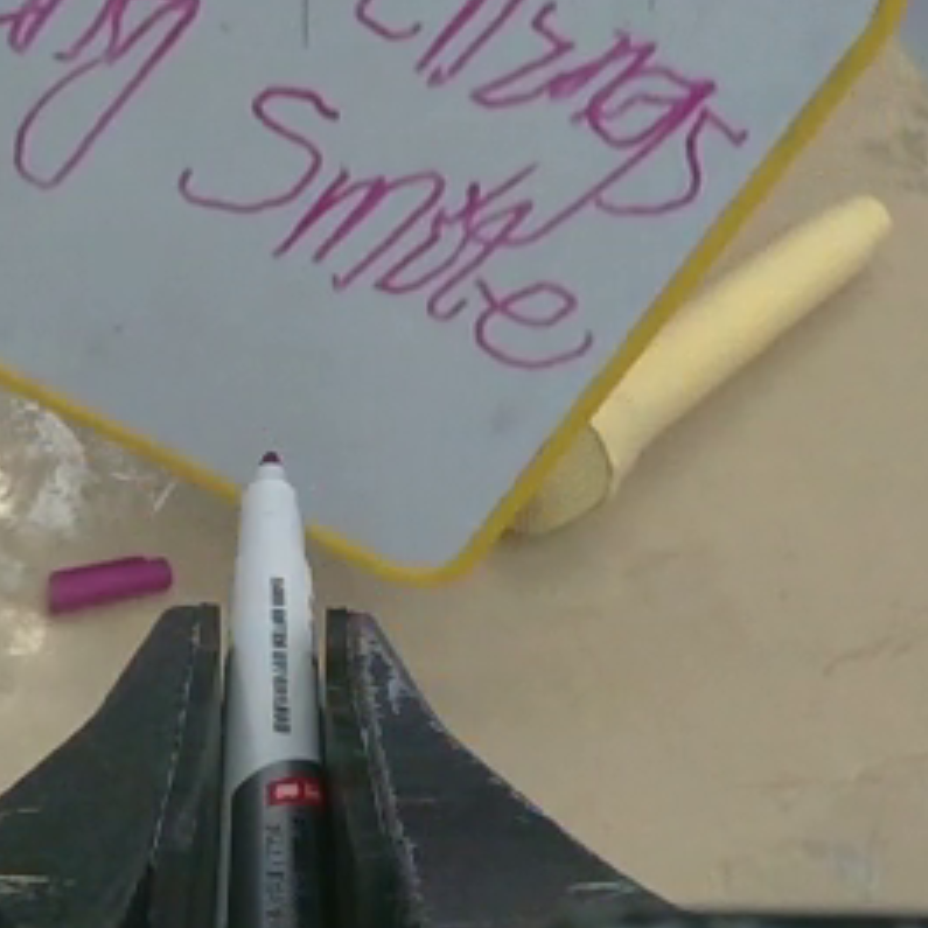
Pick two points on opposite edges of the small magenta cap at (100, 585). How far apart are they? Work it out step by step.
True size ~ 4.2 cm
Edge pixels: (47, 596), (174, 570)
Size in the image = sqrt((174 - 47)**2 + (596 - 570)**2) = 130 px
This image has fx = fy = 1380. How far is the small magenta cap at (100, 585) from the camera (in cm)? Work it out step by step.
Distance from the camera = focal length * true size / size in the image = 1380 * 4.2 / 130 = 44.6 cm
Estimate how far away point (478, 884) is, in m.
0.077
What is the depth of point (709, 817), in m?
0.466
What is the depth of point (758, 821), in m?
0.470
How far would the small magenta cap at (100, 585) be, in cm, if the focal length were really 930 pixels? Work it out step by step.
Distance from the camera = focal length * true size / size in the image = 930 * 4.2 / 130 = 30.0 cm
